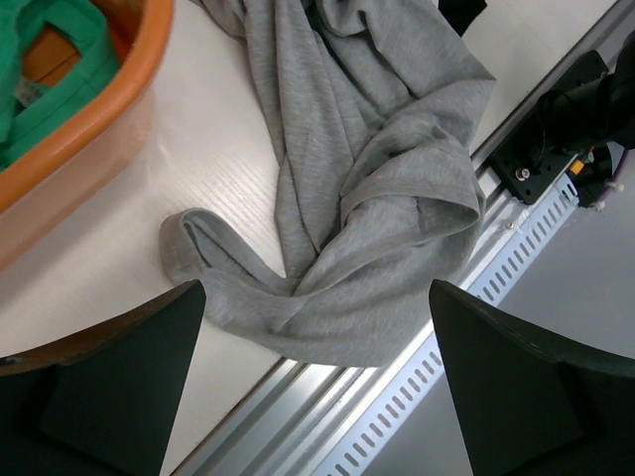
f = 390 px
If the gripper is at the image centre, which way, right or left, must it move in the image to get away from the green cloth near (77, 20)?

right

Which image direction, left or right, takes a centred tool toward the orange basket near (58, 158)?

left

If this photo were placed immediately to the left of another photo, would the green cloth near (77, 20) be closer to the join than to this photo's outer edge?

no

